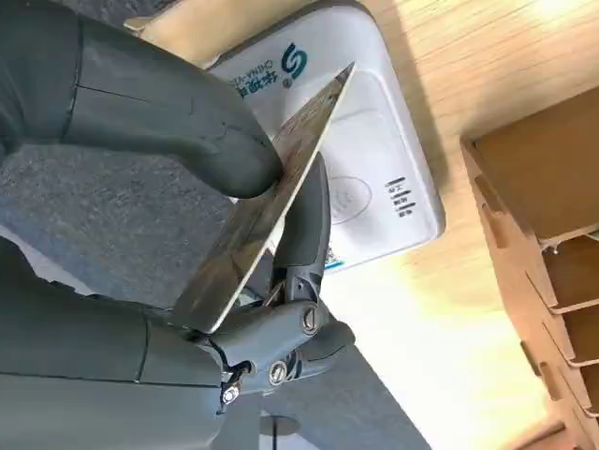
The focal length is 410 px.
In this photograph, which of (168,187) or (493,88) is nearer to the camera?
(493,88)

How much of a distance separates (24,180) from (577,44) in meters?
1.30

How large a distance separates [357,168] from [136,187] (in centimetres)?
108.6

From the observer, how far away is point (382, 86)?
0.16 meters

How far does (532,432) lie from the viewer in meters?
0.44

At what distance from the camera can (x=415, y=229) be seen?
20.1 centimetres

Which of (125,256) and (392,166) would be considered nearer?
(392,166)

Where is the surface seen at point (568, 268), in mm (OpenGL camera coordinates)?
(106, -17, -169)

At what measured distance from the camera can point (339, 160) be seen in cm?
17.6

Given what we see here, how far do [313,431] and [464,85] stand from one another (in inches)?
99.50

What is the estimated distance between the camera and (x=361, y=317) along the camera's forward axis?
0.979 ft

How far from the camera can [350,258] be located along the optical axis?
0.21 metres

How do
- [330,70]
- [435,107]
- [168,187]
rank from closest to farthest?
[330,70], [435,107], [168,187]

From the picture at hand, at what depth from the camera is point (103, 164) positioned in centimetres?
107.9

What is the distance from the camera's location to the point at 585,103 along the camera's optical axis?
0.613 ft

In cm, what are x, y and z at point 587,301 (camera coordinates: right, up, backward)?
(10.5, -2.8, -15.7)

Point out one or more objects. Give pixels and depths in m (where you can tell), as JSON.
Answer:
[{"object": "sensor", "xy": [364, 159], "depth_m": 0.176}, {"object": "card", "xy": [265, 211]}]

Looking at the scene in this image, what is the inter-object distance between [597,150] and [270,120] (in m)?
0.13
